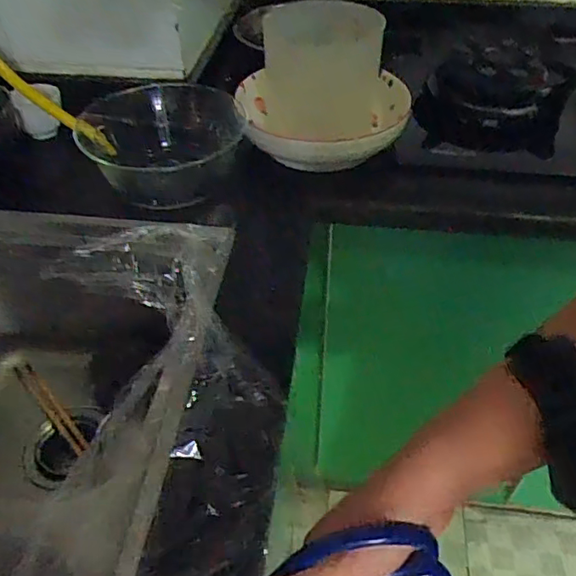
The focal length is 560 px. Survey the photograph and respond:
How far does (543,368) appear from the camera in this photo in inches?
12.52

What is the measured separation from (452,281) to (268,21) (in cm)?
41.5

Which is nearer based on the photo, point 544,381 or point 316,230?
point 544,381

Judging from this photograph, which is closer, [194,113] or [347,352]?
[194,113]

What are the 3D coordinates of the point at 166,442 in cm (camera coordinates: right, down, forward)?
(-9.4, 11.9, 43.5)

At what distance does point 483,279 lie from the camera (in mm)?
772

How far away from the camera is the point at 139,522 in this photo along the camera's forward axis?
0.394m

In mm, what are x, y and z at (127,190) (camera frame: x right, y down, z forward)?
(-189, -115, 663)

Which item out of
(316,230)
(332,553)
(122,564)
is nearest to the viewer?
(332,553)

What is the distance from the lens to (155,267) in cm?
56.9

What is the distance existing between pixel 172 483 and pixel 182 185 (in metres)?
0.369

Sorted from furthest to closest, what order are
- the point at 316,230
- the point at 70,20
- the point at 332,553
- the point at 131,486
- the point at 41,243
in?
the point at 70,20
the point at 316,230
the point at 41,243
the point at 131,486
the point at 332,553

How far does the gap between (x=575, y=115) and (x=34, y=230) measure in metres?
0.927

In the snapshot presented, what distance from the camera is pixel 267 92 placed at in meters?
0.792

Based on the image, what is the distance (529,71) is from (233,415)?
2.198 ft

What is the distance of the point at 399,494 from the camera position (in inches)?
12.10

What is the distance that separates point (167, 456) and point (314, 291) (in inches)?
16.00

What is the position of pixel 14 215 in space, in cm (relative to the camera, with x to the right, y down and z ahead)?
(-32.1, -8.5, 66.0)

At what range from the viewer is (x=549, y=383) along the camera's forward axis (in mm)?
316

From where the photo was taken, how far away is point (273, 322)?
0.789m

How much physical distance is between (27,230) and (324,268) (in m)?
0.368

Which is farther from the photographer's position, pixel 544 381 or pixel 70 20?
pixel 70 20

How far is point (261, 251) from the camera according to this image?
0.724 m
